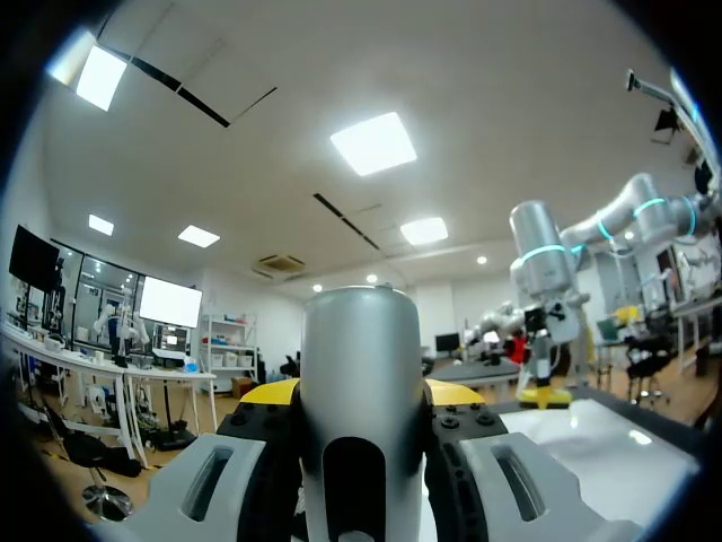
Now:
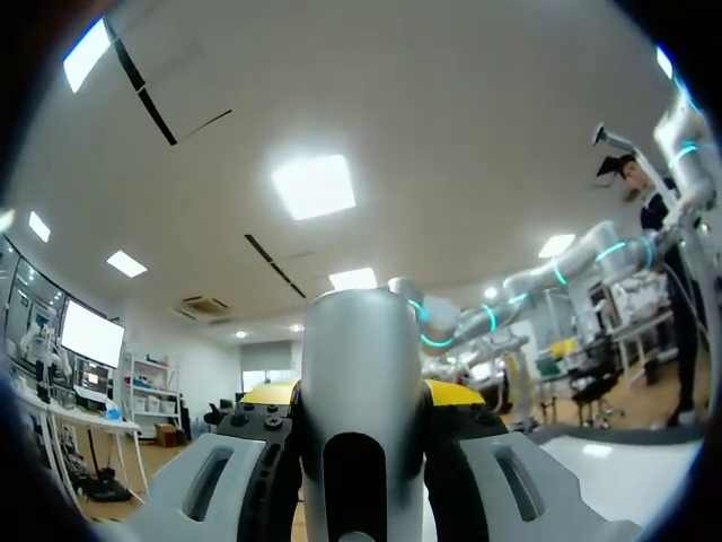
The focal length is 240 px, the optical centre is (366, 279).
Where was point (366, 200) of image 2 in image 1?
[426, 152]
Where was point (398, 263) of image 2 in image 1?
[469, 212]
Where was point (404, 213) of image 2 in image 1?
[467, 163]
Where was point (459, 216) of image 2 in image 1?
[522, 164]
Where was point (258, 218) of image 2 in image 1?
[323, 178]
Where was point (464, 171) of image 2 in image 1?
[520, 119]
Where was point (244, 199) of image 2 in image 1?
[307, 162]
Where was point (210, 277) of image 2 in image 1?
[284, 236]
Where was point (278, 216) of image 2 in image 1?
[343, 174]
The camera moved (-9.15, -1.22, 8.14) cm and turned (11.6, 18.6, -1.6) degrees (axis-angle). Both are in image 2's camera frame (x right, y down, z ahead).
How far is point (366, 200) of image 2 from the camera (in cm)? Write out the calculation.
Match in image 1: (426, 152)
Lens distortion: too large to triangulate
Estimated depth ≈ 217.0 cm
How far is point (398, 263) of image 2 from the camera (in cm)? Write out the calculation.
Match in image 1: (469, 212)
Lens distortion: too large to triangulate
Estimated depth ≈ 325.1 cm
